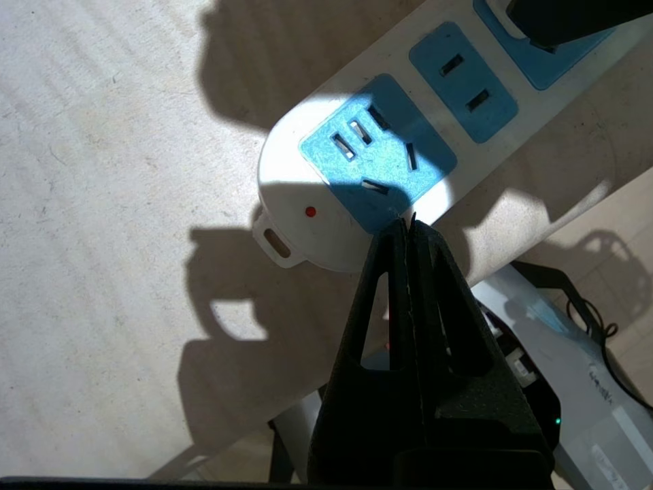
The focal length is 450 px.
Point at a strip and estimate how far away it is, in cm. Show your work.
Position in the image: (368, 156)
Edge pixels: (384, 34), (494, 170)
Size in the image = sqrt((494 - 384)**2 + (170 - 34)**2) = 175 px
Physical size ~ 5.7 cm
Distance = focal length * physical size / size in the image = 450 * 5.7 / 175 = 14.7 cm
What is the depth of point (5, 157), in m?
0.148
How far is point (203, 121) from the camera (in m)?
0.157
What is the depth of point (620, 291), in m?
0.947
